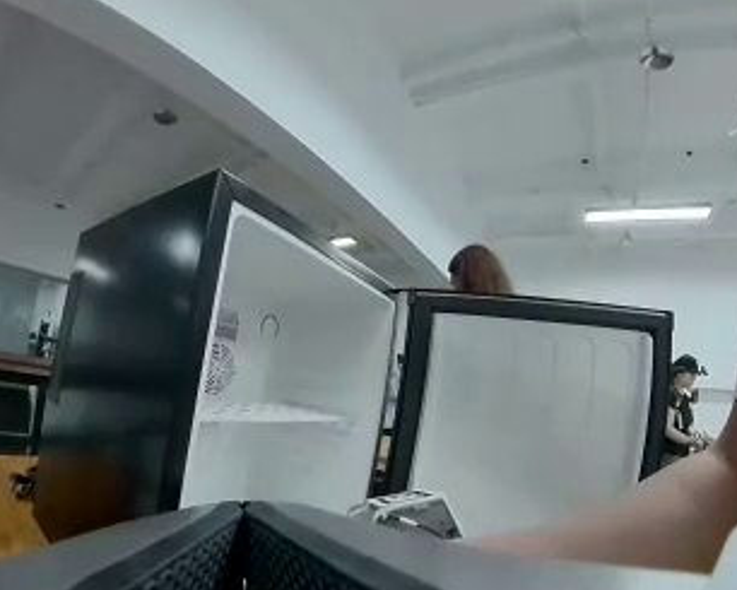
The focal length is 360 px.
Work out how far point (1, 215) is from the camera's viewpoint. A rough figure will do.
=> around 3.1 meters
At which pixel can you see the black fridge, and how far away, in m?
=> (114, 360), 0.3 meters
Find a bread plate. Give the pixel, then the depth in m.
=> There isn't a bread plate in this view.
Need the farther of point (386, 297) and point (42, 227) from the camera.
=> point (42, 227)
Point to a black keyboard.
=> I don't see a black keyboard.
